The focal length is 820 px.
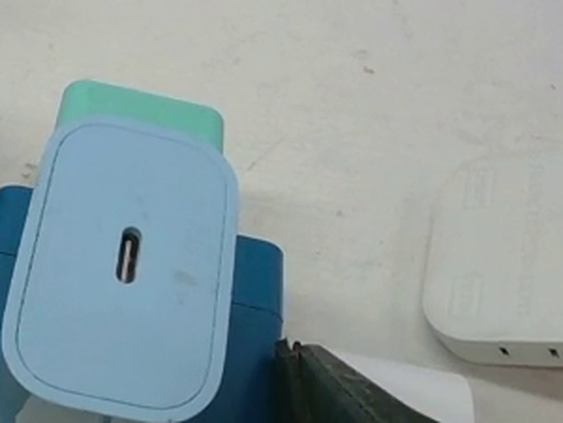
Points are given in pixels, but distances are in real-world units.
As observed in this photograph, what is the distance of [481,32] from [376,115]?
0.057m

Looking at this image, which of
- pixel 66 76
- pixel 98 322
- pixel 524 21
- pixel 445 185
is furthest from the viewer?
pixel 524 21

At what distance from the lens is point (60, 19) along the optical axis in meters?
0.321

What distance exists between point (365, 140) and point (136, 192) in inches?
7.91

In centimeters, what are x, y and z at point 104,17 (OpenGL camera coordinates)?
(-7.1, 7.7, -32.3)

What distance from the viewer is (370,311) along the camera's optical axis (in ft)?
0.868

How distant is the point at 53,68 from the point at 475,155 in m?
0.157

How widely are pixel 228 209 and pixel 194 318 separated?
17 millimetres

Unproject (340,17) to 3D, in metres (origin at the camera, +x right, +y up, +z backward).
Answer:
(0.021, 0.074, -0.330)

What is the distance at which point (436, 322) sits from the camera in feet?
0.815

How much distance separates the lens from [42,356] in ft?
0.298

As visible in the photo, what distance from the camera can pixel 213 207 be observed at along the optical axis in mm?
109

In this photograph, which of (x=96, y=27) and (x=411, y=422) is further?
(x=96, y=27)

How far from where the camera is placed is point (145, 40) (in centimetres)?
31.8

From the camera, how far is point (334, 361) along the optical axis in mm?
132

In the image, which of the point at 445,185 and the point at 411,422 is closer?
the point at 411,422

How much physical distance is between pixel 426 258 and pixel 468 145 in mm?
48

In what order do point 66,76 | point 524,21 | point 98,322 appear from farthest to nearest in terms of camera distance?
1. point 524,21
2. point 66,76
3. point 98,322

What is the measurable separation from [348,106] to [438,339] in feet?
0.304

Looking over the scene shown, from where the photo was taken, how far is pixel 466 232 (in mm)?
259

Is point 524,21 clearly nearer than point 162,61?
No

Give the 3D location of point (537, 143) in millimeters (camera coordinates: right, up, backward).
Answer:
(86, 23, -304)

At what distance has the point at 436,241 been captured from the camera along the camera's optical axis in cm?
26.2
